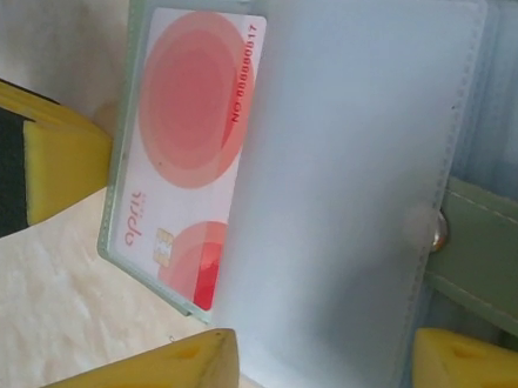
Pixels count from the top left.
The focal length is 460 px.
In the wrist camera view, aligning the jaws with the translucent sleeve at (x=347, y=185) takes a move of 0.5 centimetres to the right and 2.8 centimetres up.
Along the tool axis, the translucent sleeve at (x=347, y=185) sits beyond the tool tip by 2.0 centimetres.
